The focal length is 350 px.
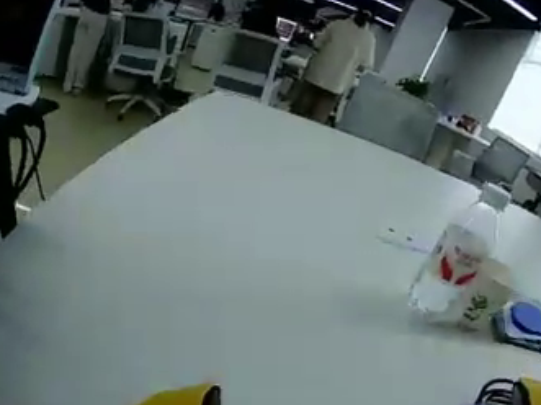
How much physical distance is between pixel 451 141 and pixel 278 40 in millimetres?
2231

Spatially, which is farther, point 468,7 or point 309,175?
point 468,7

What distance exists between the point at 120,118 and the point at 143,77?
1.542 ft

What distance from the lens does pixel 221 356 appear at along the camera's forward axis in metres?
0.259

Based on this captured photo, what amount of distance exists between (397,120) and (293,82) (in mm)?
1735

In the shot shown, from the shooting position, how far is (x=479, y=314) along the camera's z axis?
13.56 inches

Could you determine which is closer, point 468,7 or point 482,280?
point 482,280

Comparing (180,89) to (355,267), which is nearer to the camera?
(355,267)

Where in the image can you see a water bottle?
(461, 257)

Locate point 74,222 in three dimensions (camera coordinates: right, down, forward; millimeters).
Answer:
(-227, 16, 347)

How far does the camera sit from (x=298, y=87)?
287.3 cm

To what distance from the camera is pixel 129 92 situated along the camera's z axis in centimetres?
297.0

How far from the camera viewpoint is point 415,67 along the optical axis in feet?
16.971

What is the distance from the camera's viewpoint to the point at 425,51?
5.040 metres

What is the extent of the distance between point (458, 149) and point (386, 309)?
353.2 centimetres

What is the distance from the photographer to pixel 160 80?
283.2 cm

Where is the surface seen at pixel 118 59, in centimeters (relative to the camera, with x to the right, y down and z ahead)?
(-133.0, -117.0, 250.3)

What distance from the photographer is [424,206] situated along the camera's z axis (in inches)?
27.41
